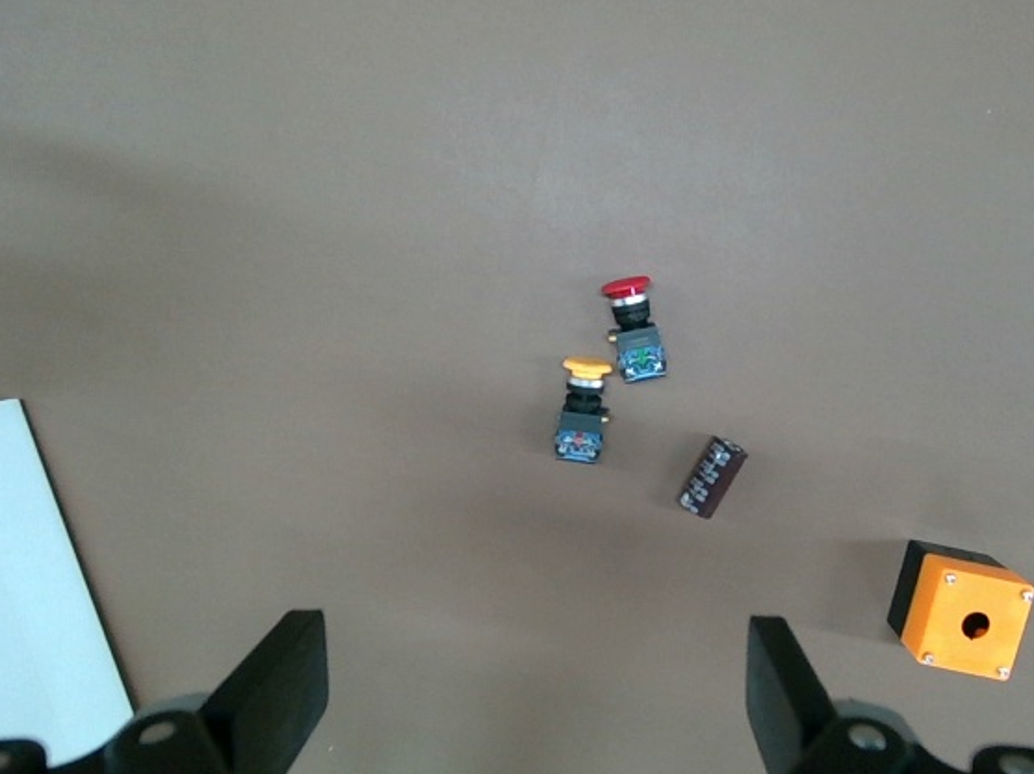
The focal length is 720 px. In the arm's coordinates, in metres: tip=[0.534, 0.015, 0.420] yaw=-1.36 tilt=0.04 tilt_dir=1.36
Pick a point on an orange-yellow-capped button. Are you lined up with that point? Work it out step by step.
Orange-yellow-capped button: pixel (583, 411)
Spot straight below the gripper: (589, 395)
Gap right in the picture: about -0.005 m
Gap up in the picture: about -0.012 m
Picture right, in the arm's axes = (cos(yaw), sin(yaw)) = (cos(-1.36), sin(-1.36)) = (0.209, -0.978)
Picture up, in the arm's axes = (-sin(yaw), cos(yaw)) = (0.978, 0.209)
Move = gap right * picture right + gap up * picture up = -0.005 * (0.209, -0.978) + (-0.012) * (0.978, 0.209) = (-0.013, 0.002) m
Target = tip + move = (0.534, 0.015) + (-0.013, 0.002) = (0.521, 0.017) m
Length of the move = sqrt((-0.013)^2 + 0.002^2) = 0.013 m
Lined up (within 0.02 m)? 0.013 < 0.02, so yes
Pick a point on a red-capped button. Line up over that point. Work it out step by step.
Red-capped button: pixel (633, 322)
Spot straight below the gripper: (589, 395)
Gap right in the picture: about 0.036 m
Gap up in the picture: about 0.057 m
Picture right, in the arm's axes = (cos(yaw), sin(yaw)) = (cos(-1.36), sin(-1.36)) = (0.209, -0.978)
Picture up, in the arm's axes = (-sin(yaw), cos(yaw)) = (0.978, 0.209)
Move = gap right * picture right + gap up * picture up = 0.036 * (0.209, -0.978) + 0.057 * (0.978, 0.209) = (0.063, -0.023) m
Target = tip + move = (0.534, 0.015) + (0.063, -0.023) = (0.597, -0.008) m
Length of the move = sqrt(0.063^2 + (-0.023)^2) = 0.067 m
Lined up to begin with (within 0.02 m)? 0.067 >= 0.02, so no
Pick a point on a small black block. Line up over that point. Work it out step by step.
Small black block: pixel (711, 474)
Spot straight below the gripper: (589, 395)
Gap right in the picture: about 0.096 m
Gap up in the picture: about -0.063 m
Picture right, in the arm's axes = (cos(yaw), sin(yaw)) = (cos(-1.36), sin(-1.36)) = (0.209, -0.978)
Picture up, in the arm's axes = (-sin(yaw), cos(yaw)) = (0.978, 0.209)
Move = gap right * picture right + gap up * picture up = 0.096 * (0.209, -0.978) + (-0.063) * (0.978, 0.209) = (-0.042, -0.107) m
Target = tip + move = (0.534, 0.015) + (-0.042, -0.107) = (0.492, -0.092) m
Length of the move = sqrt((-0.042)^2 + (-0.107)^2) = 0.115 m
Lined up to begin with (within 0.02 m)? 0.115 >= 0.02, so no
